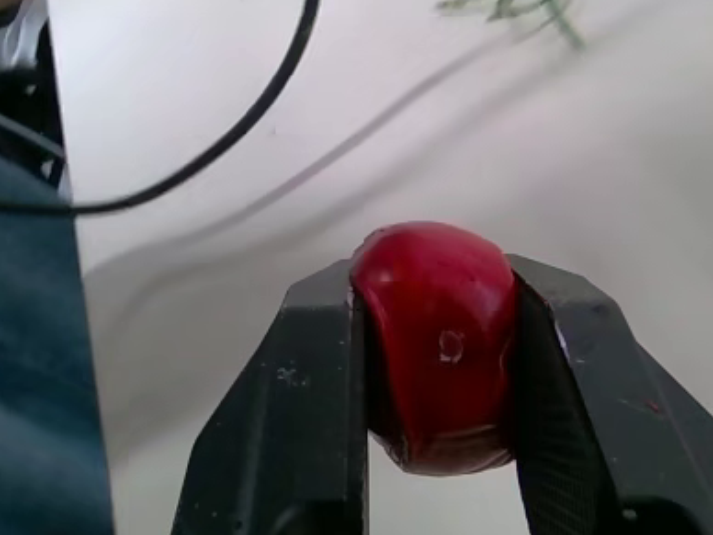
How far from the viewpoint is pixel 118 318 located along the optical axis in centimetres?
29.0

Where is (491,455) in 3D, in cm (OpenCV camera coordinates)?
(1.5, 2.1, 8.1)

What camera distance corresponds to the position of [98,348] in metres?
0.288

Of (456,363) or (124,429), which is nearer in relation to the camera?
(456,363)

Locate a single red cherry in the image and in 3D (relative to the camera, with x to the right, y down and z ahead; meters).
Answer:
(438, 366), at (0.009, 0.011, 0.078)

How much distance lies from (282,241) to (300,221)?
10 millimetres

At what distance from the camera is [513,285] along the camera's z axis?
8.1cm

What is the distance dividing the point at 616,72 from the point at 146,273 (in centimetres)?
19.4

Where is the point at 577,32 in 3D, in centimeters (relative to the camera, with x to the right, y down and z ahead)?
(7.9, -8.4, 25.0)

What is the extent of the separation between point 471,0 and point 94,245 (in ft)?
0.621

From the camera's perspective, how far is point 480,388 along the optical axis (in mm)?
78

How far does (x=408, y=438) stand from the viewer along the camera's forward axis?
0.079 metres

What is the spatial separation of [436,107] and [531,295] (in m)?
0.197

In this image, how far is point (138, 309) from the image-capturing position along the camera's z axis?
0.943ft

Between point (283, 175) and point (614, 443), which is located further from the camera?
point (283, 175)

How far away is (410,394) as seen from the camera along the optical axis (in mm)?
78

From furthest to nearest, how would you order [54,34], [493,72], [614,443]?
[54,34] → [493,72] → [614,443]

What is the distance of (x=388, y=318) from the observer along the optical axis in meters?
0.078
